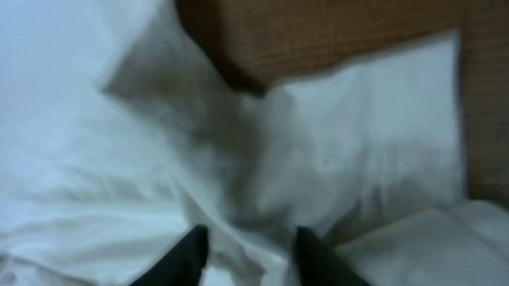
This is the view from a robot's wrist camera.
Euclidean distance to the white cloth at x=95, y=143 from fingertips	13.2 centimetres.
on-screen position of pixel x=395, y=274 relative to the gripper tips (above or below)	Below.
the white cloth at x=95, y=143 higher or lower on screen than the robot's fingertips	Higher.
